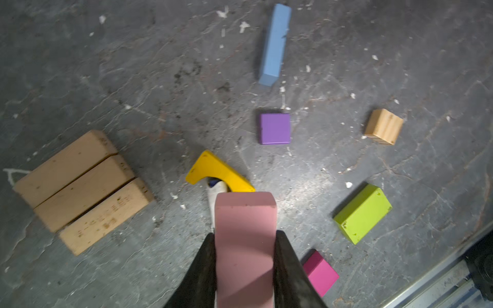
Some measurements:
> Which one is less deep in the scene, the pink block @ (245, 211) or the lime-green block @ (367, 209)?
The pink block is closest.
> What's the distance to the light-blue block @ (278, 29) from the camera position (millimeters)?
Close to 156 mm.
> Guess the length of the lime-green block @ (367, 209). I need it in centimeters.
Probably 6.2 cm.
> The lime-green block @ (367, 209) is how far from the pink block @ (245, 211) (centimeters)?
The distance is about 17.9 cm.
